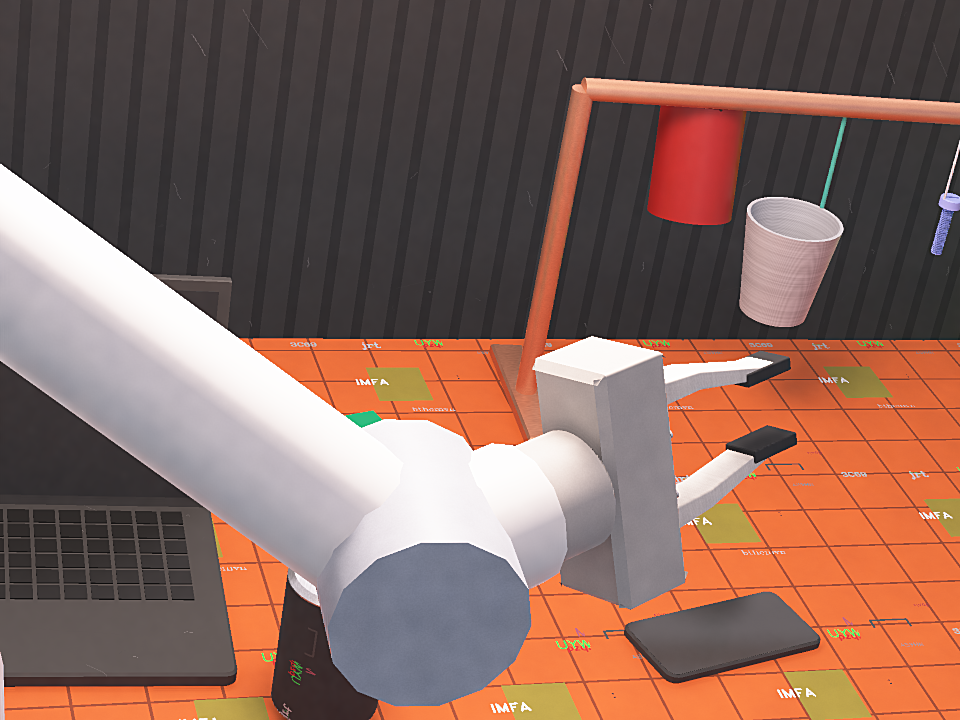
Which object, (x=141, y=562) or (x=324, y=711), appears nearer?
(x=324, y=711)

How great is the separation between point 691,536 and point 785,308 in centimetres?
22.1

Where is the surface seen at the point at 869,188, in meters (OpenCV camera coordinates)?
(0.428, -0.188, 2.444)

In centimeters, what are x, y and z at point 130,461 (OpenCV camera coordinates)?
(-26.3, 7.6, 167.5)

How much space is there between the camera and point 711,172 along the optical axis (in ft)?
6.070

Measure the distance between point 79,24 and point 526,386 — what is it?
57.0 centimetres

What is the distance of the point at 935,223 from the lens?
2.493 metres

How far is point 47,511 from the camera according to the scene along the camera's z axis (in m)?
1.666

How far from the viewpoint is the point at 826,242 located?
184.6 cm

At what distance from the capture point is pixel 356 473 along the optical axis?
41.89 inches

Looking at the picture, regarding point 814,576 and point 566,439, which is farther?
point 814,576

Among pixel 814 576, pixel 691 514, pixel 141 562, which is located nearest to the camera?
pixel 691 514

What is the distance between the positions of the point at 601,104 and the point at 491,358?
418 millimetres

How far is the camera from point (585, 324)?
2438 mm

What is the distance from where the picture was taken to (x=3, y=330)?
104.0cm

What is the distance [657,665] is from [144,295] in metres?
0.693

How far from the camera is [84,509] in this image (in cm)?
167.8

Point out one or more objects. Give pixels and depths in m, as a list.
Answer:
- cup (785, 258): 1.850 m
- mug (696, 164): 1.847 m
